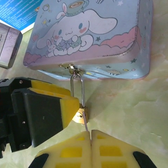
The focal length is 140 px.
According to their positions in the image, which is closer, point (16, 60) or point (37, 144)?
point (37, 144)

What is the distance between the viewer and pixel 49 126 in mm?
144

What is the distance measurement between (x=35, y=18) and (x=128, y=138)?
353mm

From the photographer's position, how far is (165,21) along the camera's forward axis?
180 mm

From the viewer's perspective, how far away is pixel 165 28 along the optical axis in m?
0.177

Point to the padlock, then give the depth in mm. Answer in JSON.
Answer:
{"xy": [81, 115], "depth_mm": 194}

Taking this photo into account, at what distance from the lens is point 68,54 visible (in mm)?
159

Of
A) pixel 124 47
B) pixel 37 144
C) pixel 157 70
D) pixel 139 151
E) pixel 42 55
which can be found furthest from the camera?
pixel 42 55

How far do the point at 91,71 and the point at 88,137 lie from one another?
112 millimetres

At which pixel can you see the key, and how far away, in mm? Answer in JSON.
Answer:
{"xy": [85, 124], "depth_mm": 193}

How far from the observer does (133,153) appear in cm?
6.2

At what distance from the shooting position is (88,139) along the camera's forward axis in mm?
77

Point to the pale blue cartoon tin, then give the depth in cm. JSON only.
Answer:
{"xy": [90, 38], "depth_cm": 14.6}

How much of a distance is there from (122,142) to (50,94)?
9.9cm

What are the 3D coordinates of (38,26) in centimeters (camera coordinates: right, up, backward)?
(-7.4, 9.3, -22.2)

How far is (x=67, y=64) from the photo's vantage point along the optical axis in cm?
16.3

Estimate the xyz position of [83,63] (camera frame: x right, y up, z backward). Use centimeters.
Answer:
(-0.1, 2.3, -15.1)

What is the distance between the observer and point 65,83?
255 millimetres

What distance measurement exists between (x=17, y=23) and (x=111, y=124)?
1.186 feet

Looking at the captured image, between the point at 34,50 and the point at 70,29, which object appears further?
the point at 34,50
